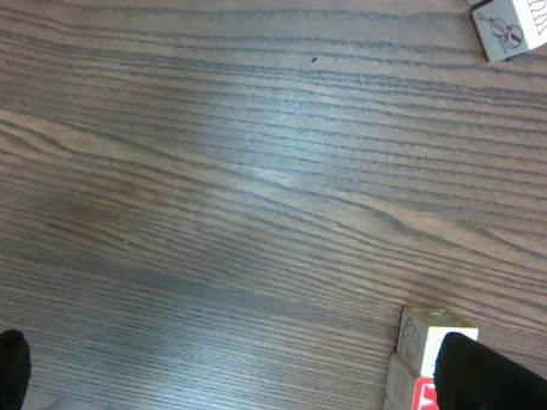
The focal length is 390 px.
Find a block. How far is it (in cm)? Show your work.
Pixel: (426, 323)
Edge pixels: (402, 355), (453, 313)
Apparent size = sqrt((453 - 402)^2 + (355 - 313)^2) = 66 px
True size: about 3.9 cm
Distance from the camera = focal length * true size / apparent size = 390 * 3.9 / 66 = 23.0 cm
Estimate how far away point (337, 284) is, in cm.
23.6
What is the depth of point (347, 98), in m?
0.219
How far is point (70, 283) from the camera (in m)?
0.225
